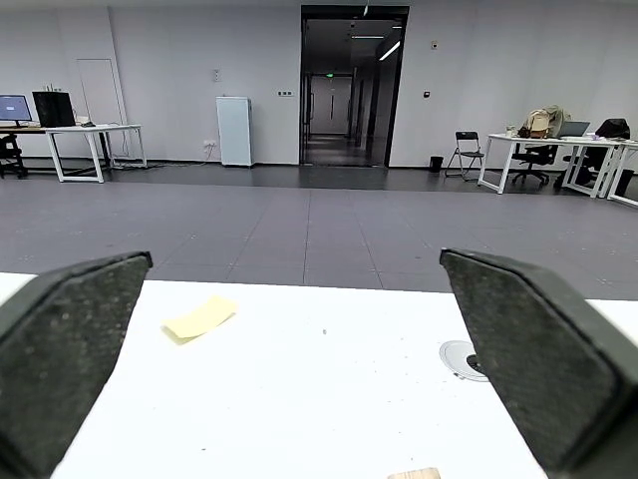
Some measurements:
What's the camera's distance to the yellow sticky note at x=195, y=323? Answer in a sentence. From the viewpoint of this photo, the yellow sticky note at x=195, y=323 is 388 mm away.
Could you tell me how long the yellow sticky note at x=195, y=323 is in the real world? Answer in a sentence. At its longest, the yellow sticky note at x=195, y=323 measures roughly 84 mm.
